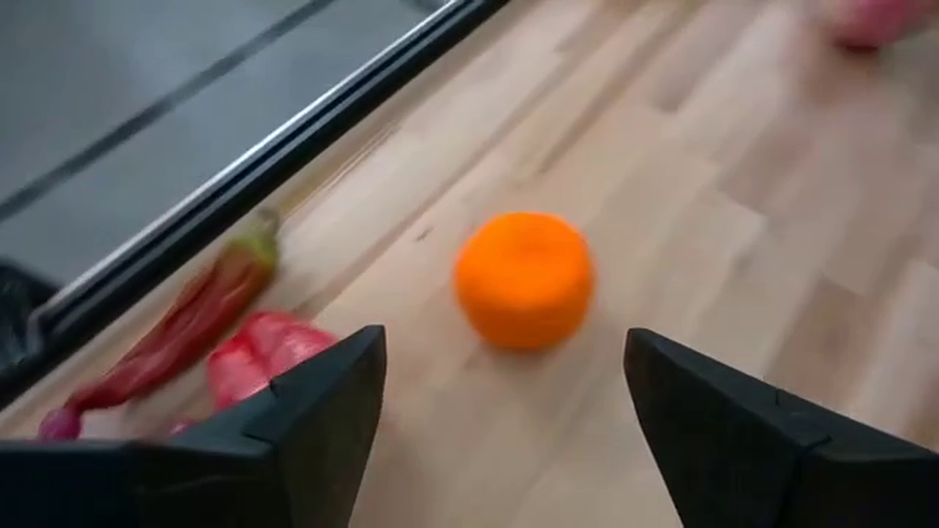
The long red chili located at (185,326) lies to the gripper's left.
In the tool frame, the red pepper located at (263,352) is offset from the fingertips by 0.117 metres left, 0.068 metres down and 0.115 metres forward.
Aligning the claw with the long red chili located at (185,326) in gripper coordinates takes 0.173 metres left and 0.067 metres down.
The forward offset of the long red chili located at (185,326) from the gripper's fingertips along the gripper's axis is 0.143 metres.
